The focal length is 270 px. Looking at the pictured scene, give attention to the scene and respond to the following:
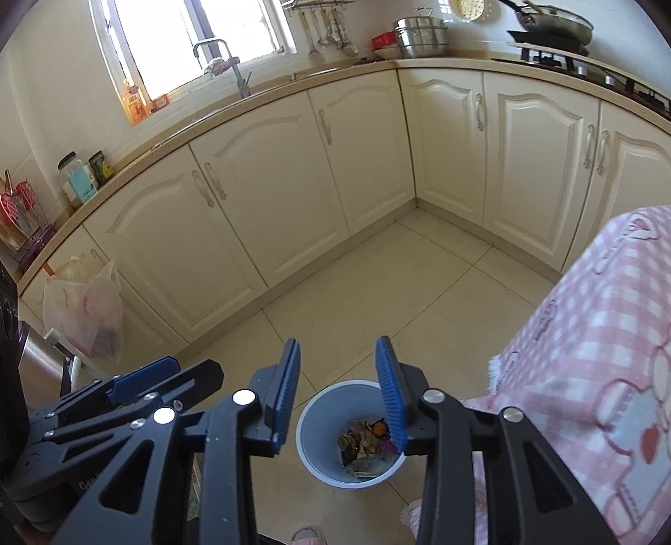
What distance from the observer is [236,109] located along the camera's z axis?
0.676 m

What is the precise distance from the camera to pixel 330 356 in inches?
35.96

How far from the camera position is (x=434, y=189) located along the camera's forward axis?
119.4 centimetres

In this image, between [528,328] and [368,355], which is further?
[368,355]

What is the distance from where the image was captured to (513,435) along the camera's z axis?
0.173 feet

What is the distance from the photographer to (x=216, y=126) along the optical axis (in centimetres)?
67.5

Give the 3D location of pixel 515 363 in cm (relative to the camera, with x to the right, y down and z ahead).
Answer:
(27.0, 13.5, 32.3)

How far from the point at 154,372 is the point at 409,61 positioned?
3.889ft

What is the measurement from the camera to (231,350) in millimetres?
1034

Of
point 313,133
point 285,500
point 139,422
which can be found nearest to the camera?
point 139,422

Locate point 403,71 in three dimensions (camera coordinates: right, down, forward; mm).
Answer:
(279, -829, 862)

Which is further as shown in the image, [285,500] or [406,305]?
[406,305]

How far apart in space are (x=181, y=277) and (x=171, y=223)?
0.211 metres

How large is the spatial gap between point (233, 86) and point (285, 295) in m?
1.078

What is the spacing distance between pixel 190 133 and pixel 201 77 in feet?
2.363

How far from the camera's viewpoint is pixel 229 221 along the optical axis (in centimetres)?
86.9

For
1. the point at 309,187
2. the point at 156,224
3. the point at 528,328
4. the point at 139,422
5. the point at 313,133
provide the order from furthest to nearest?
1. the point at 309,187
2. the point at 313,133
3. the point at 156,224
4. the point at 528,328
5. the point at 139,422

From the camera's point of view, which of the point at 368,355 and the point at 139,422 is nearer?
the point at 139,422

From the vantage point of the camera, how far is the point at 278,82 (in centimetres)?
112.3

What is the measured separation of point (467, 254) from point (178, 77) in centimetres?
168.2

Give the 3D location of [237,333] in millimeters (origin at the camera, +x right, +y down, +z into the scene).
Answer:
(-422, 260, 1087)

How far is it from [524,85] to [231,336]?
1.434 meters

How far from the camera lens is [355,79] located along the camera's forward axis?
0.821m
